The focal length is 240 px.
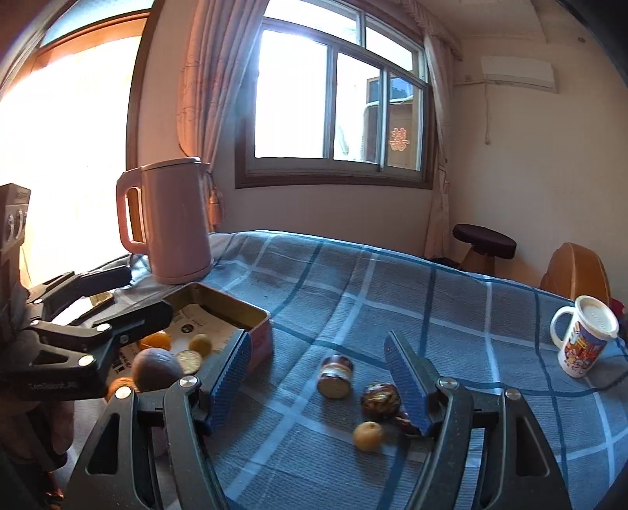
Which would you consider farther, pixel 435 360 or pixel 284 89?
pixel 284 89

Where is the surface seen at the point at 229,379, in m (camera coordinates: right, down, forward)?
(-0.036, 0.044, 0.086)

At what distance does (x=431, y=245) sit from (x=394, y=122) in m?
1.22

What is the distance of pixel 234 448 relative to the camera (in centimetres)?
15.0

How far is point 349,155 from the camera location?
155.0cm

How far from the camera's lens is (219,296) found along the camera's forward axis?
0.30 meters

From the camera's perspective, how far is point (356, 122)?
1.47 meters

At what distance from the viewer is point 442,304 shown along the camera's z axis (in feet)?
1.07

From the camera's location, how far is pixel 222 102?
2.570ft

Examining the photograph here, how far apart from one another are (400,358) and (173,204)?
419mm

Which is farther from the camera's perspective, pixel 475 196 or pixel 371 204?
pixel 475 196

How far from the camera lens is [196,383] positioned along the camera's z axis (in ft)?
0.25

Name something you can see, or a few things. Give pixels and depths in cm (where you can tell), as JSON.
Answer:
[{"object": "mug", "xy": [585, 337]}, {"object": "small yellow fruit", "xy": [368, 436], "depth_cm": 15.4}, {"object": "tin", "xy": [258, 334], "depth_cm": 23.4}, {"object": "small jar", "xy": [335, 376], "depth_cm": 19.9}]

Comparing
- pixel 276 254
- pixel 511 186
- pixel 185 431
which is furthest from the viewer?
pixel 511 186

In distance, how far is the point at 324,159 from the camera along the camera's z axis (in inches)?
54.36

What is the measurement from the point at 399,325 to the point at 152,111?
1219 millimetres

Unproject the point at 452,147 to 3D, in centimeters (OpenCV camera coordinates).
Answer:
(140.3, -127.2, 196.9)

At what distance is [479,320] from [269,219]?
114.6cm
